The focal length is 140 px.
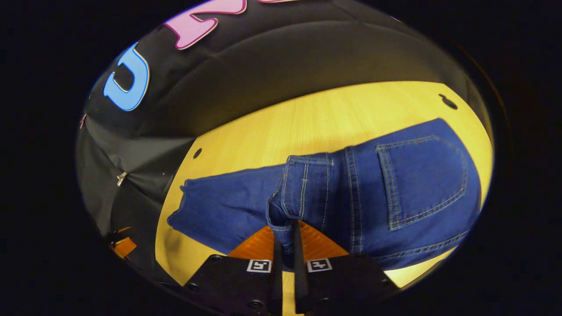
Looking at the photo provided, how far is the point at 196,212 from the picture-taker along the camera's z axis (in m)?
0.253

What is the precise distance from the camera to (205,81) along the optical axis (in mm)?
255

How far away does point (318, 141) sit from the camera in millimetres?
233

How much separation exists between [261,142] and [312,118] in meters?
0.122

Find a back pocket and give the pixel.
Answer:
[421,180]

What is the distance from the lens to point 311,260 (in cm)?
6.3

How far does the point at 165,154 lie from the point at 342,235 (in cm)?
68.1

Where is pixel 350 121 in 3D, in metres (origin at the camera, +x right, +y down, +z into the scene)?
(0.123, -0.081, 0.222)

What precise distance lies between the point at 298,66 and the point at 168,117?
16.39 inches

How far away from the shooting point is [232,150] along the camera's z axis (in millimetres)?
339

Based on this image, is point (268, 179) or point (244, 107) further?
point (244, 107)

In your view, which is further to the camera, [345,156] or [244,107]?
[244,107]

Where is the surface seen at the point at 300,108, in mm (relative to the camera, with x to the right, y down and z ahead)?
(42, -138, 300)

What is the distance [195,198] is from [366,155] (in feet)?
1.183

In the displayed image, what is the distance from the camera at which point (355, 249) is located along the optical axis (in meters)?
0.089

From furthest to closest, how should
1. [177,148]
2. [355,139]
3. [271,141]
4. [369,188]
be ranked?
[177,148], [271,141], [355,139], [369,188]

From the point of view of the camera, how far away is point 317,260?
0.204ft

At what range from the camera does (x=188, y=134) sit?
0.422m
